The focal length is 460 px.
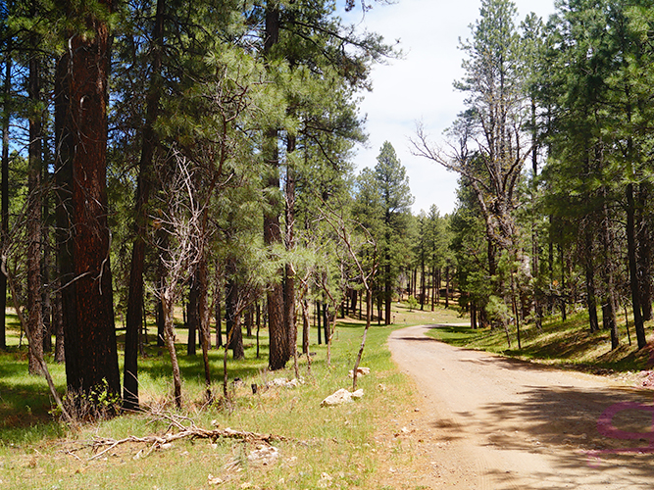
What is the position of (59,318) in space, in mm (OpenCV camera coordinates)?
(-10402, 2877, 17272)

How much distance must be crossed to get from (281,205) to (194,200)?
15.4 ft

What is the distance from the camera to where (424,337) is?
29.3 m

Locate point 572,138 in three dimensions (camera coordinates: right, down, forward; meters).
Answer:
(8.12, -3.54, 15.76)

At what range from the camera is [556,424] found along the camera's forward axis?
6892mm

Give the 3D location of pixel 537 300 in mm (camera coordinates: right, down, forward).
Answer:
(9901, 2620, 22277)

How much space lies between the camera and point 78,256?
8096 mm

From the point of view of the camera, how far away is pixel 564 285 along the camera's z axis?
2423 centimetres

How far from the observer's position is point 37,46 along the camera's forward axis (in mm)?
8999

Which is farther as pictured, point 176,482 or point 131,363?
point 131,363

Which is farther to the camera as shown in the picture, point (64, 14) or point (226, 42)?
point (226, 42)

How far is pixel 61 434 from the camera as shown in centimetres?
717

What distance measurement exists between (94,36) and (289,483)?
7.99 metres

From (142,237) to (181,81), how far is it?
11.6ft

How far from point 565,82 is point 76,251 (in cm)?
1601

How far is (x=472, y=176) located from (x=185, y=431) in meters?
20.0

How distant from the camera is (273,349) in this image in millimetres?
14433

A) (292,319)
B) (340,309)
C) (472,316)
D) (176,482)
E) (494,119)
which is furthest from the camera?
(340,309)

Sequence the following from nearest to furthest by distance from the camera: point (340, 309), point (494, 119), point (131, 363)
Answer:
point (131, 363)
point (494, 119)
point (340, 309)

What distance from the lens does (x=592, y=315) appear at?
19.2 metres

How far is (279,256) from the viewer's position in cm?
1158

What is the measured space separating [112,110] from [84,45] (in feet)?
6.39

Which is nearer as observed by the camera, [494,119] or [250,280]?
[250,280]
